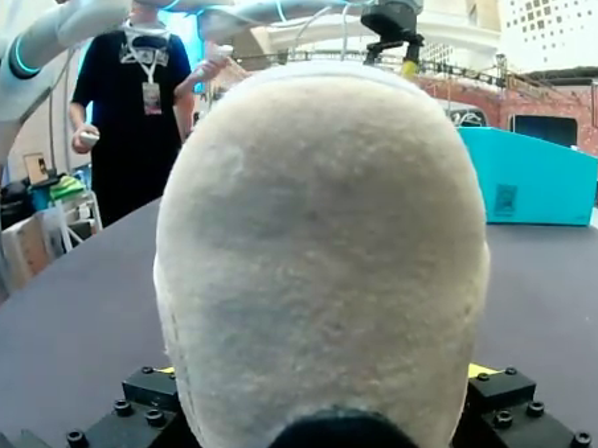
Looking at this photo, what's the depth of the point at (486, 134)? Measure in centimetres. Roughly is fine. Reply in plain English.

The range from the camera to the point at (486, 134) is 31 cm.

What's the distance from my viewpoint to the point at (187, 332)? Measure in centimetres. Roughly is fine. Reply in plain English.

The distance from the camera to the point at (187, 332) is 5 cm.

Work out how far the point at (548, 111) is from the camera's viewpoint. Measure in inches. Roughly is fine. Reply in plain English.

Measured from the camera, the point at (548, 111) is 143 in away.

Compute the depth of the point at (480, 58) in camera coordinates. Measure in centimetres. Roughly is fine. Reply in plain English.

The camera is separated from the point at (480, 58) by 388 cm.

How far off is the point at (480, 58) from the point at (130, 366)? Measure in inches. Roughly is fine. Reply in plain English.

The real-world distance between the point at (130, 366) and the point at (480, 58) is approximately 244 in.

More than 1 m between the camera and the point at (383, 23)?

No

